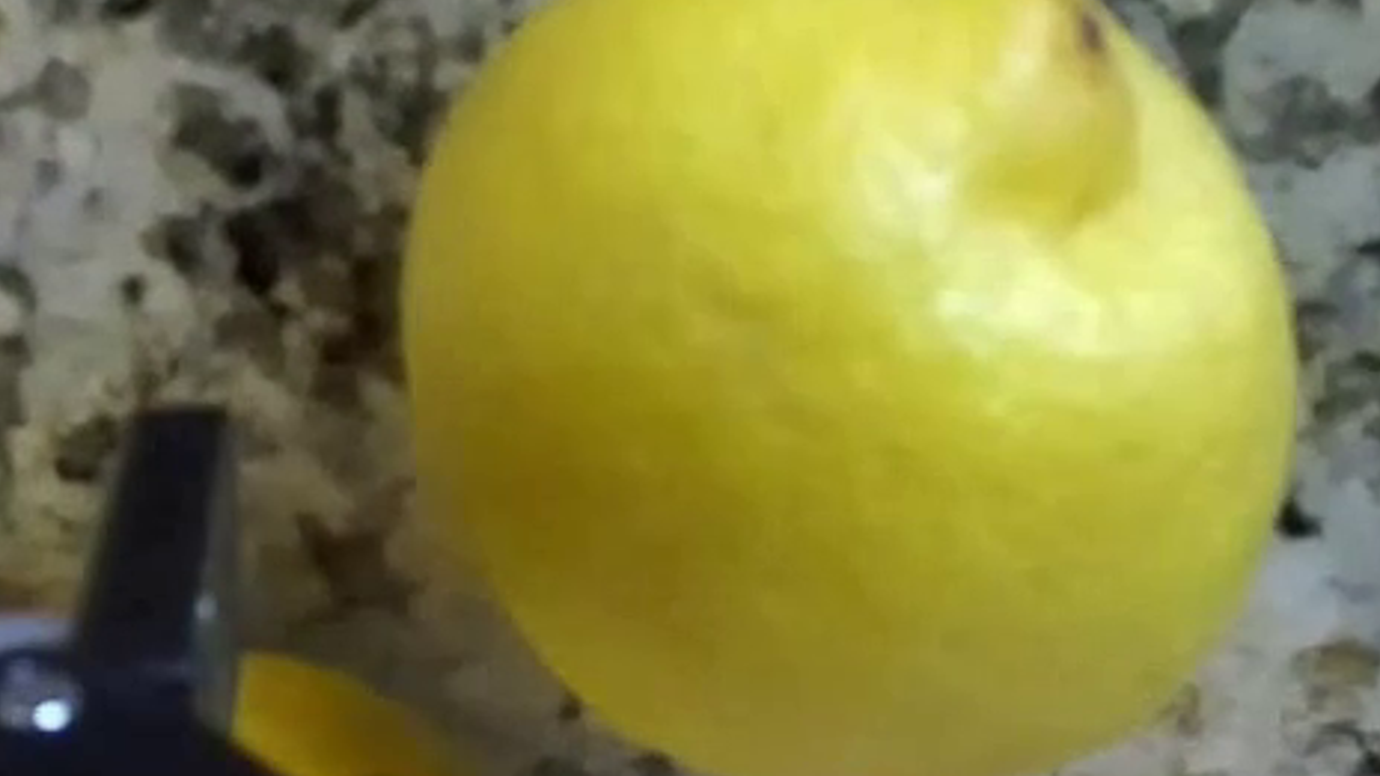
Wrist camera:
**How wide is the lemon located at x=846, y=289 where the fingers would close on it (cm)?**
6.1

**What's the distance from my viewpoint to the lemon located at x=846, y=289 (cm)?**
13.0

